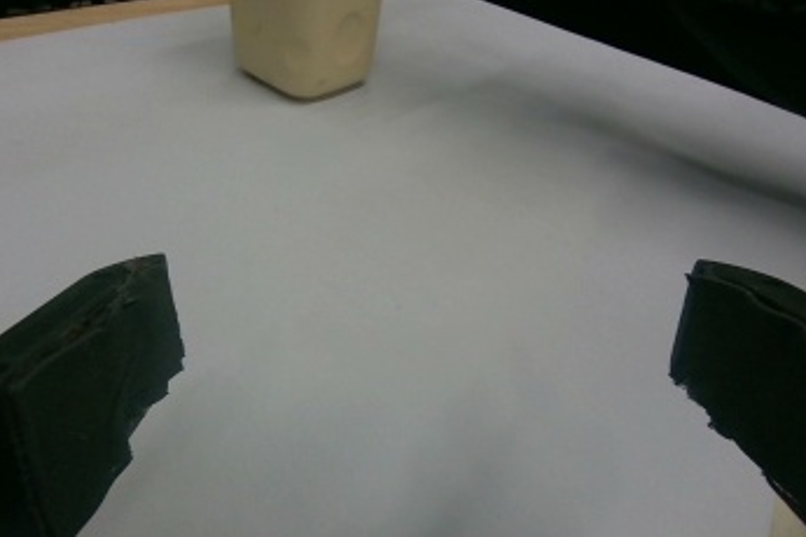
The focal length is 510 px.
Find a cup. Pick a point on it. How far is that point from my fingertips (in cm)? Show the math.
Where the fingertips would meet: pixel (419, 290), depth: about 11.4 cm
Cup: pixel (307, 33), depth: about 31.4 cm
Ahead = object depth - fingertip depth = 31.4 - 11.4 = 20.0 cm
Right of the fingertips: about -5.3 cm
Down from the fingertips: about -14.6 cm
Distance = sqrt(ahead^2 + right^2 + down^2) = sqrt(20.0^2 + (-5.3)^2 + (-14.6)^2) = 25.3 cm
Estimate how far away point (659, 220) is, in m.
0.30
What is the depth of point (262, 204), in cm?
26.1
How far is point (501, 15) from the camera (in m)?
0.58
